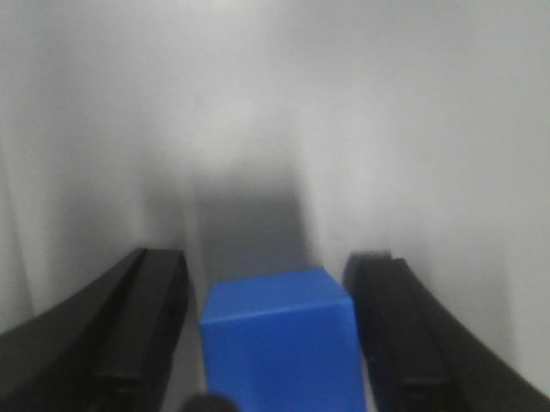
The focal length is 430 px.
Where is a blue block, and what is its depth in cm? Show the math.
Position in the image: (279, 332)
Endpoints: (205, 357), (356, 338)
Apparent span = √((356 − 205)² + (357 − 338)²) = 152 px
True span ≈ 3.4 cm
Distance = focal length × true span / apparent span = 430 × 3.4 / 152 = 9.6 cm
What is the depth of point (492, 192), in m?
0.127
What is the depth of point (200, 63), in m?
0.131
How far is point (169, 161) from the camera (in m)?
0.131
